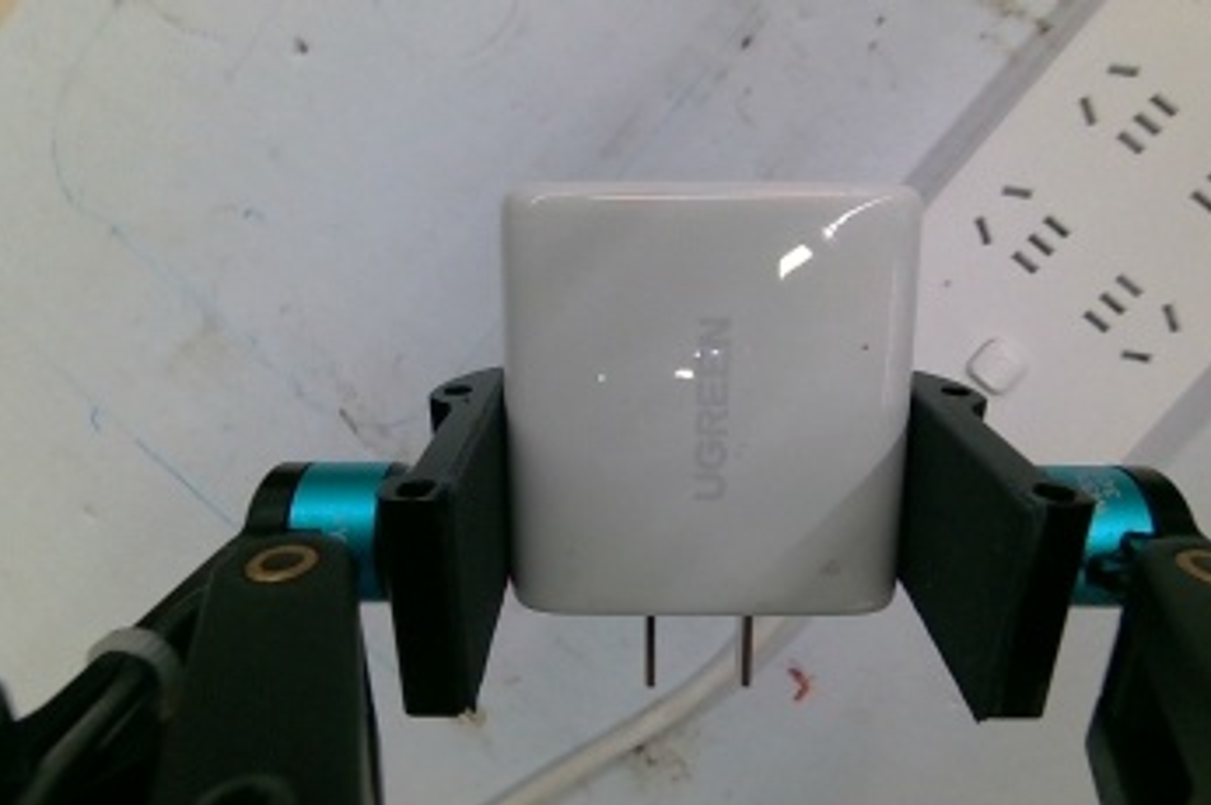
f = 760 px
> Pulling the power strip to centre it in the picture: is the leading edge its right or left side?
Left
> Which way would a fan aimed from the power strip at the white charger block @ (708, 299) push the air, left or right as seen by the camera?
Left
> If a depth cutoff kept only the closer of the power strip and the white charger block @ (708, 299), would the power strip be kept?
No
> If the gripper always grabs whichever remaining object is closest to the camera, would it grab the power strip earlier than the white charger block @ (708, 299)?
No
